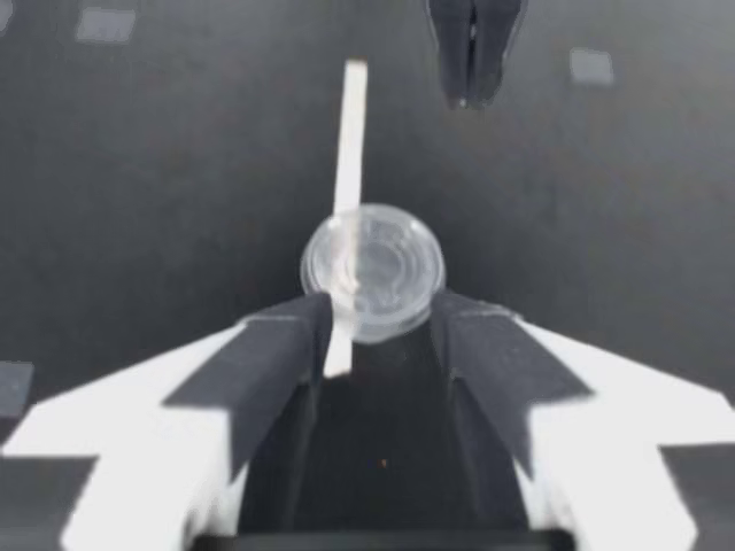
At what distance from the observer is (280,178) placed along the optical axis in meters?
0.284

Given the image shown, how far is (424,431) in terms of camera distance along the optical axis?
23.9 centimetres

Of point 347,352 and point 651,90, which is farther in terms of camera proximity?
point 651,90

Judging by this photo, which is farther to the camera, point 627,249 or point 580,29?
point 580,29

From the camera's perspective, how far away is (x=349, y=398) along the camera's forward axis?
0.243 m

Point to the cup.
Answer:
(370, 270)

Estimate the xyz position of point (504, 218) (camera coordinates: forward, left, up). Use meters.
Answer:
(0.283, -0.044, 0.020)

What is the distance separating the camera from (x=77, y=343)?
0.245m

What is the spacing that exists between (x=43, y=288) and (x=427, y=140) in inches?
6.10

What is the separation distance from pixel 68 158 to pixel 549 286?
18.9cm

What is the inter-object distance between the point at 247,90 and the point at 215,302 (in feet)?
0.325

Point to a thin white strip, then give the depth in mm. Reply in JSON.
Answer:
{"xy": [350, 161], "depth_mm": 291}

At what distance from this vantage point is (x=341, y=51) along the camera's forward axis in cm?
32.0

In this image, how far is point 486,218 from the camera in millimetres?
282

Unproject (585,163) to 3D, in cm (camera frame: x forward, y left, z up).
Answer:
(30.0, -8.0, 4.4)

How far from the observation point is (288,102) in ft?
0.995

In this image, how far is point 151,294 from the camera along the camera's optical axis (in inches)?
10.06

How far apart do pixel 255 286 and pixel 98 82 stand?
118 mm
